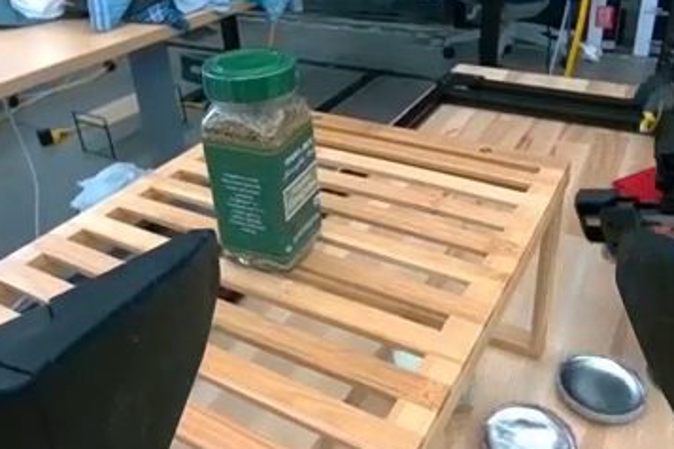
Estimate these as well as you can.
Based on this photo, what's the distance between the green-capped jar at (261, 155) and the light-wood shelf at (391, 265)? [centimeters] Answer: 9.5 cm
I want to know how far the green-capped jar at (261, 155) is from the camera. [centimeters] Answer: 28.6 cm
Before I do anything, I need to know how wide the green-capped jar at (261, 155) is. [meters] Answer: 0.055 m
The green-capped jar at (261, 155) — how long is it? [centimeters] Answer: 11.1 cm
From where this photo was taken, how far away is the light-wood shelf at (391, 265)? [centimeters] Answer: 32.6 cm
